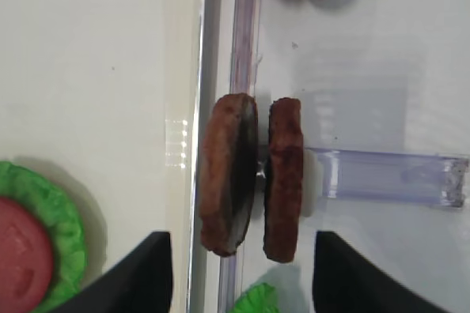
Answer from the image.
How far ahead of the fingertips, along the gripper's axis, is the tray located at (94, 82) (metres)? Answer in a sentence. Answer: Along the gripper's pointing direction, the tray located at (94, 82) lies ahead of the fingertips by 0.166 m.
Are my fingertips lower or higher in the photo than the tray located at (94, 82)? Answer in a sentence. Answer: The fingertips are lower in the photo.
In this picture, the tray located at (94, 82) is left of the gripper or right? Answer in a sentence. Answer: The lateral correction needed for the tray located at (94, 82) is to the left.
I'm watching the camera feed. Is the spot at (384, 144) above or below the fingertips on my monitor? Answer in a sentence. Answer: The spot at (384, 144) appears above the fingertips in the image.
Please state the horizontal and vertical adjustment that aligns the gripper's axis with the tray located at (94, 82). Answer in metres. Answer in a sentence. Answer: Aligning the claw with the tray located at (94, 82) in the gripper's own frame takes 0.100 m to the left and 0.031 m up.
